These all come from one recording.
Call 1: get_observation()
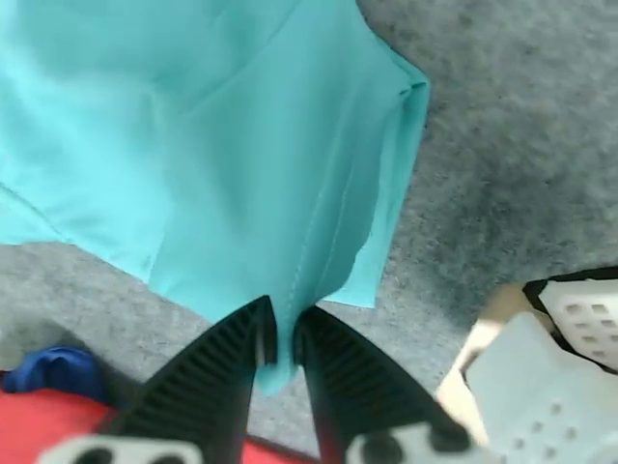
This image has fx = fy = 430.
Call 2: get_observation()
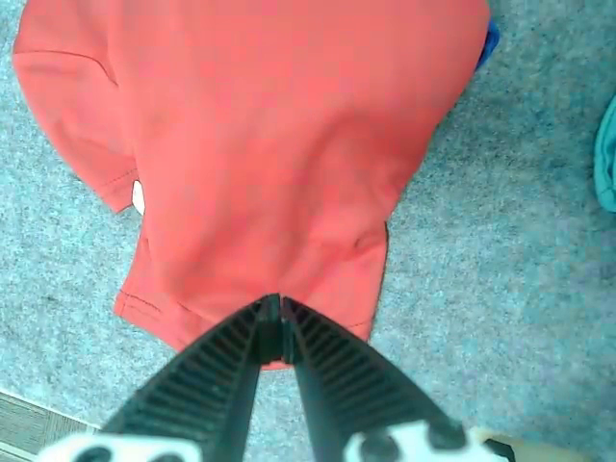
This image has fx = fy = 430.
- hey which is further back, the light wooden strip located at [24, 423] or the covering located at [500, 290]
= light wooden strip
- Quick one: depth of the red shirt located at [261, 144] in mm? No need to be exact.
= 181
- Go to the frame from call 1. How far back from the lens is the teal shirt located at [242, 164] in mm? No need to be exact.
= 189
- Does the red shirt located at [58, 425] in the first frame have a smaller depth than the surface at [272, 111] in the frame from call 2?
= no
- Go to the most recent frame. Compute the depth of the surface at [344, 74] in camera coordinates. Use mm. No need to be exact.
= 172
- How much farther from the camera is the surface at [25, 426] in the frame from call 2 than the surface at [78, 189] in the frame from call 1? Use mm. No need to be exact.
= 882
